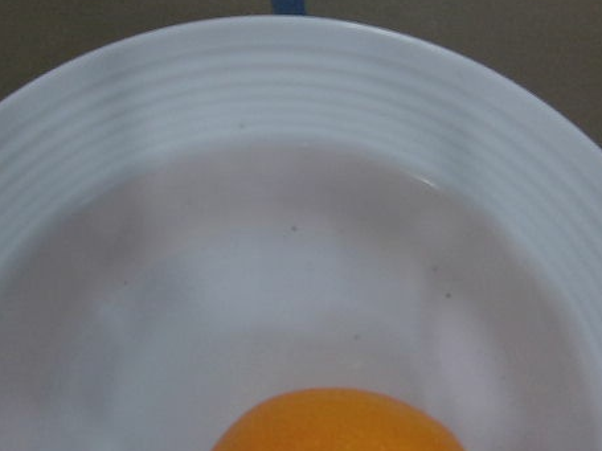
Q: Depth ordering question: the surface at 150,11 in front of the surface at 412,439 relative to the camera?
A: no
Q: For this image, determine the depth of the surface at 265,114. Give it in inches.
A: 5.9 inches
Q: Which has the larger distance to the camera, the surface at 508,72 or the surface at 263,446?
A: the surface at 508,72
Q: what is distance of the surface at 217,370 to the camera
Give it in inches.
A: 6.8 inches
Q: In this picture, how far from the camera is the surface at 496,345? Give it in inches.
A: 6.5 inches
Q: dist the surface at 265,114 to the surface at 496,345? Give it in inches.
A: 3.4 inches
